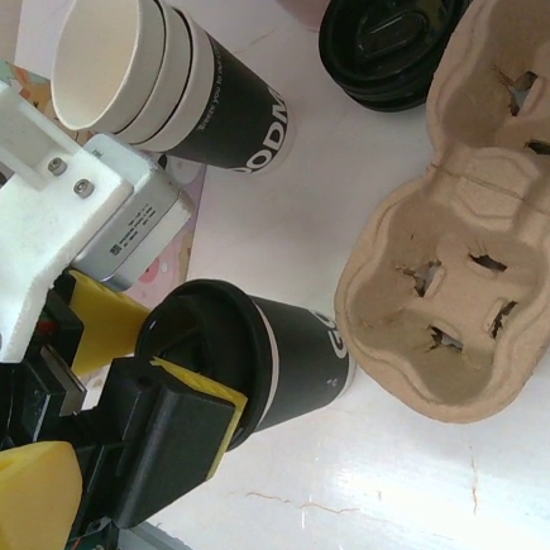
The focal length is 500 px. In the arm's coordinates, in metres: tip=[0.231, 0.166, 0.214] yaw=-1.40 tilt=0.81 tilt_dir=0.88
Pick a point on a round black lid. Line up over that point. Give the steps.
Round black lid: pixel (209, 330)
Spot straight below the gripper: (511, 401)
Gap right in the picture ~ -0.115 m
Gap up in the picture ~ 0.030 m
Picture right, in the arm's axes = (cos(yaw), sin(yaw)) = (cos(-1.40), sin(-1.40)) = (0.170, -0.985)
Picture up, in the arm's axes = (-sin(yaw), cos(yaw)) = (0.985, 0.170)
Move = gap right * picture right + gap up * picture up = -0.115 * (0.170, -0.985) + 0.030 * (0.985, 0.170) = (0.010, 0.118) m
New position = tip + move = (0.231, 0.166) + (0.010, 0.118) = (0.241, 0.284) m
Distance to move = sqrt(0.010**2 + 0.118**2) = 0.118 m
Lined up before the move (within 0.02 m)? 0.118 >= 0.02, so no
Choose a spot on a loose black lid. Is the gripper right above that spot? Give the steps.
Loose black lid: pixel (390, 44)
Spot straight below the gripper: (511, 401)
Gap right in the picture ~ -0.069 m
Gap up in the picture ~ 0.203 m
Picture right, in the arm's axes = (cos(yaw), sin(yaw)) = (cos(-1.40), sin(-1.40)) = (0.170, -0.985)
Picture up, in the arm's axes = (-sin(yaw), cos(yaw)) = (0.985, 0.170)
Move = gap right * picture right + gap up * picture up = -0.069 * (0.170, -0.985) + 0.203 * (0.985, 0.170) = (0.188, 0.102) m
New position = tip + move = (0.231, 0.166) + (0.188, 0.102) = (0.419, 0.268) m
Distance to move = sqrt(0.188**2 + 0.102**2) = 0.214 m
Lined up (within 0.02 m)? 0.214 >= 0.02, so no
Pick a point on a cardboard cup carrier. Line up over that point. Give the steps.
Cardboard cup carrier: pixel (510, 202)
Spot straight below the gripper: (511, 401)
Gap right in the picture ~ 0.003 m
Gap up in the picture ~ 0.085 m
Picture right, in the arm's axes = (cos(yaw), sin(yaw)) = (cos(-1.40), sin(-1.40)) = (0.170, -0.985)
Picture up, in the arm's axes = (-sin(yaw), cos(yaw)) = (0.985, 0.170)
Move = gap right * picture right + gap up * picture up = 0.003 * (0.170, -0.985) + 0.085 * (0.985, 0.170) = (0.084, 0.011) m
New position = tip + move = (0.231, 0.166) + (0.084, 0.011) = (0.315, 0.177) m
Distance to move = sqrt(0.084**2 + 0.011**2) = 0.085 m
Lined up before the move (within 0.02 m)? 0.085 >= 0.02, so no
